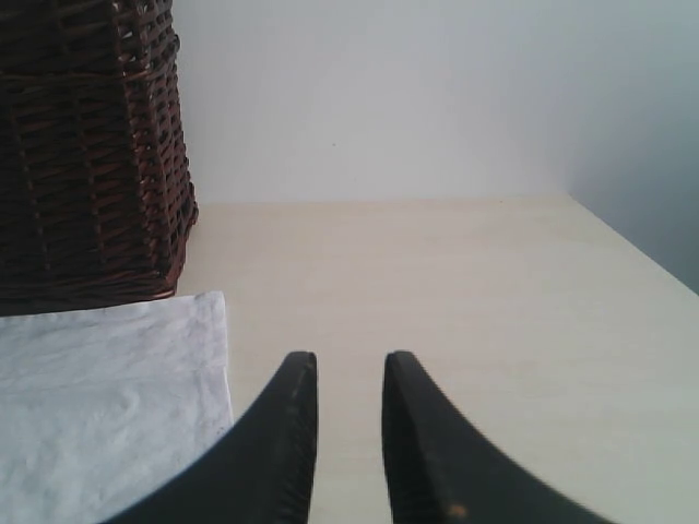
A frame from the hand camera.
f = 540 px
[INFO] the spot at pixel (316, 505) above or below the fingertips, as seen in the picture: Below.
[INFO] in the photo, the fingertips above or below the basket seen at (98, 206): Below.
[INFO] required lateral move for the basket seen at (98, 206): Left.
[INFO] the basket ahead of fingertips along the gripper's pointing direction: 311 mm.
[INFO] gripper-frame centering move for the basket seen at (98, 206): 192 mm left, 52 mm down.
